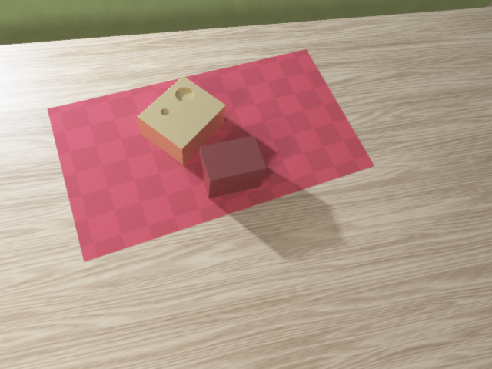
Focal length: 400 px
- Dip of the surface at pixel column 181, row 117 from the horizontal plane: 0 degrees
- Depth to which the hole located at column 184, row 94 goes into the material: 5 millimetres
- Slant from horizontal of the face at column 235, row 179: 90 degrees
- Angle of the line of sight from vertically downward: 27 degrees
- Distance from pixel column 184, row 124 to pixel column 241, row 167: 99 millimetres
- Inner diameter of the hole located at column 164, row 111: 11 millimetres
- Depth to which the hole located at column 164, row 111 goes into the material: 4 millimetres
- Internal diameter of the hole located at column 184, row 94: 25 millimetres
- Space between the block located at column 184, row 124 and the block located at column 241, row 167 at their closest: 19 millimetres
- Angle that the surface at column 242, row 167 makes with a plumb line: 90 degrees
